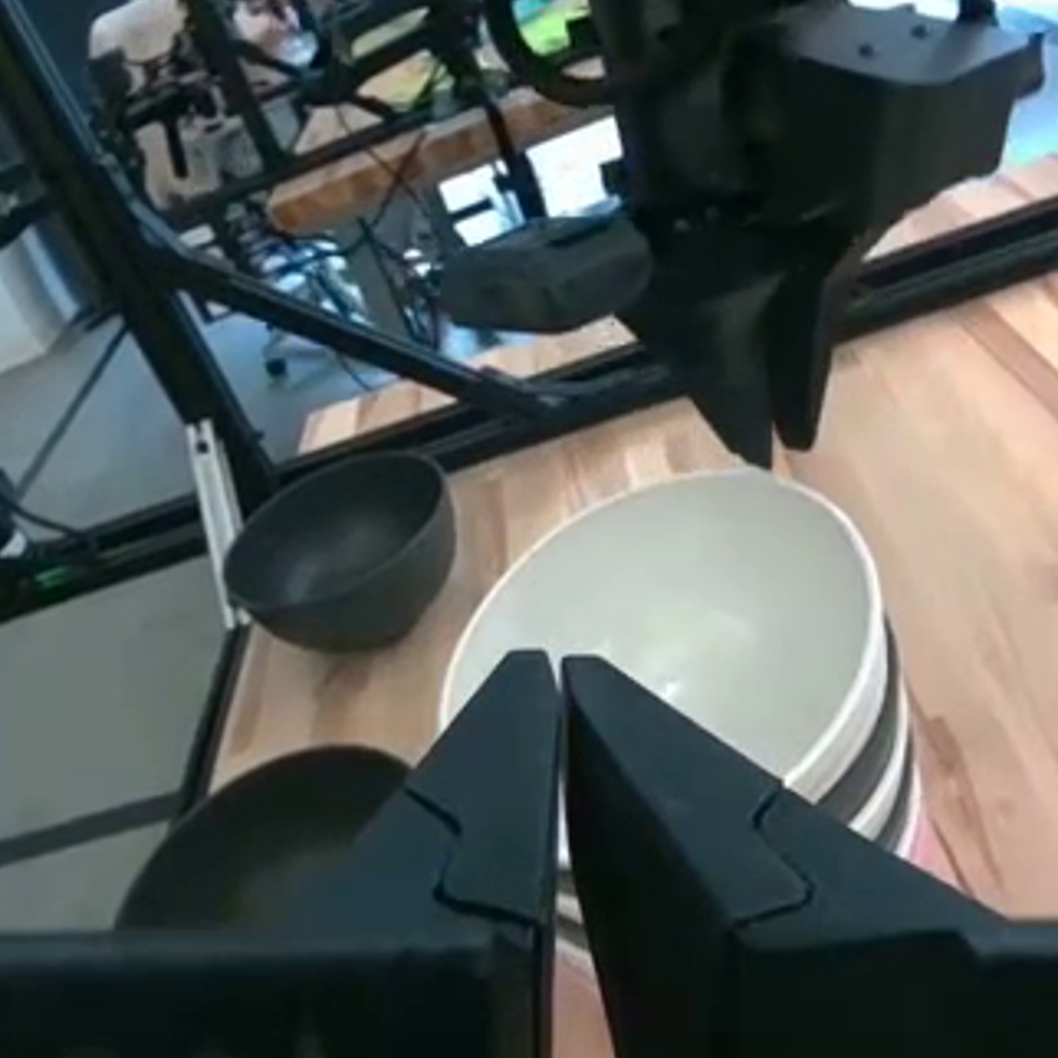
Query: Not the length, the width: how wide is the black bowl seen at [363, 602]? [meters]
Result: Roughly 0.147 meters
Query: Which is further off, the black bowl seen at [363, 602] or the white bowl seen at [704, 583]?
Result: The black bowl
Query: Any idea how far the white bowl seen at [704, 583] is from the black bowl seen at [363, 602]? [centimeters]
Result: Roughly 26.4 centimeters
